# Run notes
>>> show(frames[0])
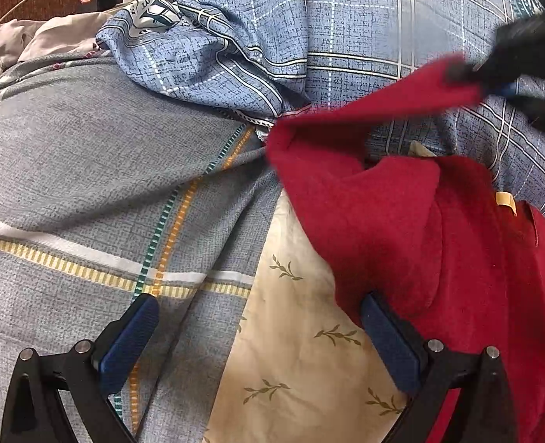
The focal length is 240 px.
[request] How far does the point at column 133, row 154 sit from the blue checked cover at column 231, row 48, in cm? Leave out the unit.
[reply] 13.4
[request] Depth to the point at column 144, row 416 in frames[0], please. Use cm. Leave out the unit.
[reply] 8.3
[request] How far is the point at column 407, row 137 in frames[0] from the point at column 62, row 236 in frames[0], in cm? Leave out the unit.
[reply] 30.0
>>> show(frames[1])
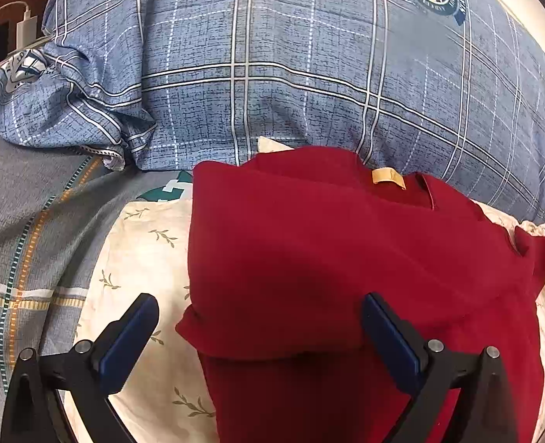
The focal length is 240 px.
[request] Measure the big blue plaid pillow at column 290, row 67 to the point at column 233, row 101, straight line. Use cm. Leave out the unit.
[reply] 6.9
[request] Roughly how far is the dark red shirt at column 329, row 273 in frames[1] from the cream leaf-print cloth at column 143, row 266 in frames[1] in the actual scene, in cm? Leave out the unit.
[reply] 12.3
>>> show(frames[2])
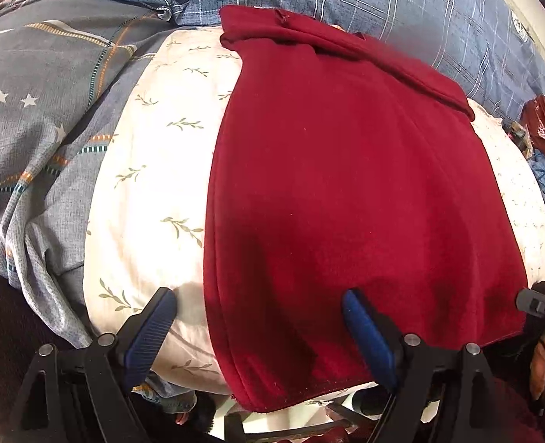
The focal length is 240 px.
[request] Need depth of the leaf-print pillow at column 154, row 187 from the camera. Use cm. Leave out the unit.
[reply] 12.4
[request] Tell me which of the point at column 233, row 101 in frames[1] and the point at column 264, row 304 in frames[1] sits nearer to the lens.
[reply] point at column 264, row 304 in frames[1]
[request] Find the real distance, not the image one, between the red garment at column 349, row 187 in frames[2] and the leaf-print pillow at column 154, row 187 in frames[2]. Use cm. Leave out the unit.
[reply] 11.1
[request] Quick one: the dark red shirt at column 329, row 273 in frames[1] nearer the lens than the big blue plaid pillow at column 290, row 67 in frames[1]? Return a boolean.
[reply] True
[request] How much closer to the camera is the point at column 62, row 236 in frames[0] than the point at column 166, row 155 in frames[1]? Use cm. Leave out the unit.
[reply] 16.6
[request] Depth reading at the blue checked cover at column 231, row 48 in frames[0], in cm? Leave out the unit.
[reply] 17.4
